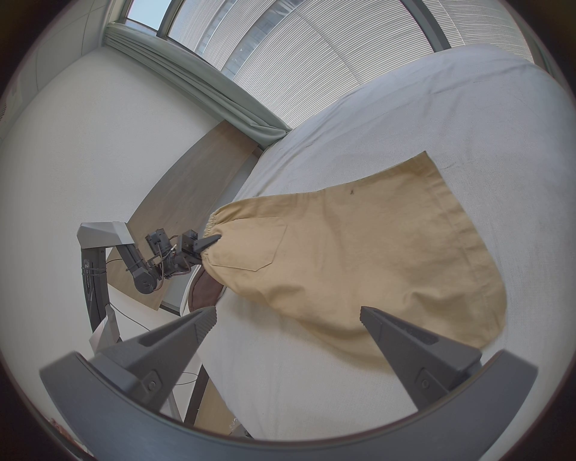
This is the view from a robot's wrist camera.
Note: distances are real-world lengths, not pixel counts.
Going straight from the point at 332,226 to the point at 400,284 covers 13.3 cm.
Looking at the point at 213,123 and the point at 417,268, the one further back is the point at 213,123.
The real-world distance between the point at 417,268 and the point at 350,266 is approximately 8.3 cm.
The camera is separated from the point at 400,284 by 14.3 cm.
